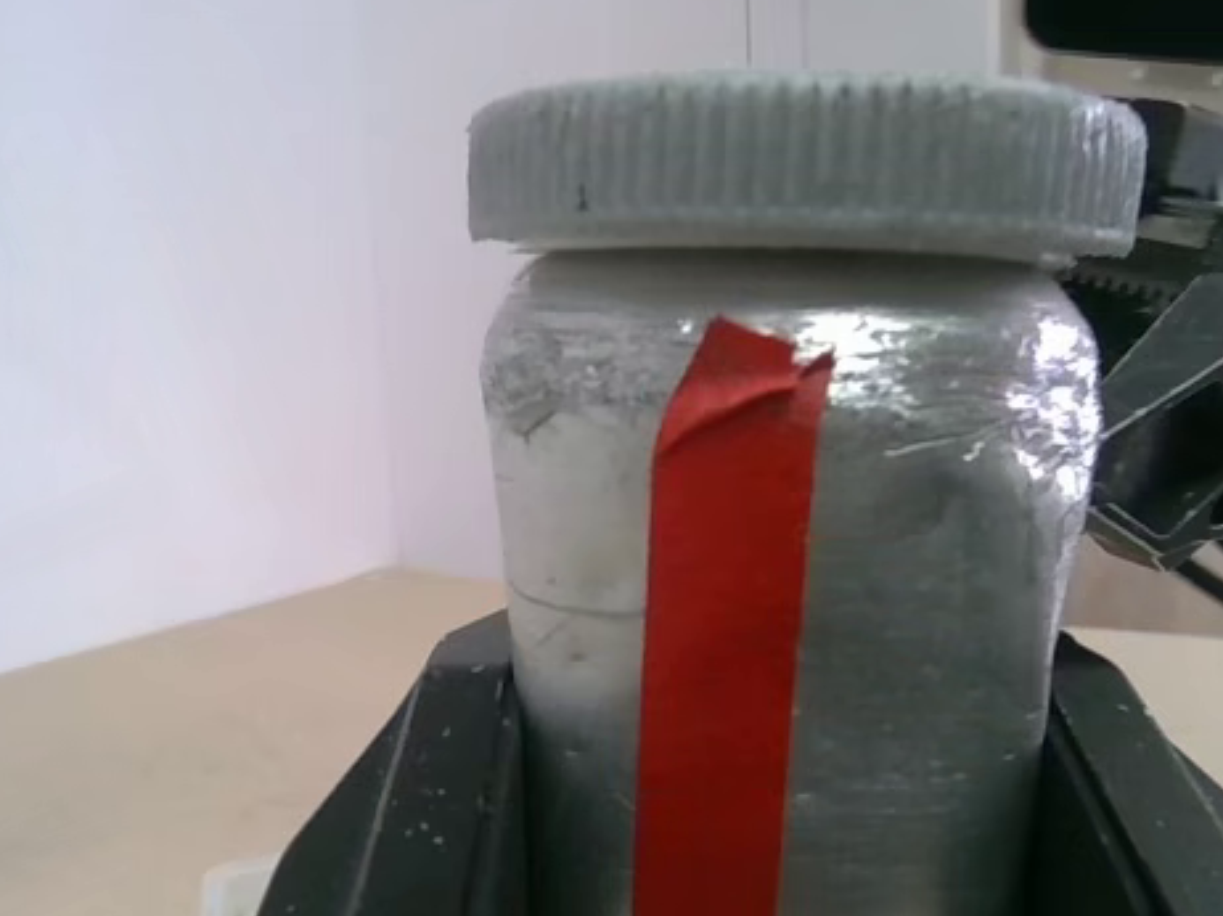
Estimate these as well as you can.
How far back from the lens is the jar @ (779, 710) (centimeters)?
approx. 6 centimeters

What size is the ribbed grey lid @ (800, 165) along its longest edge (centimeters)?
approx. 4 centimeters

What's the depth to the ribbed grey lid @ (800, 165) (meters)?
approx. 0.06 meters

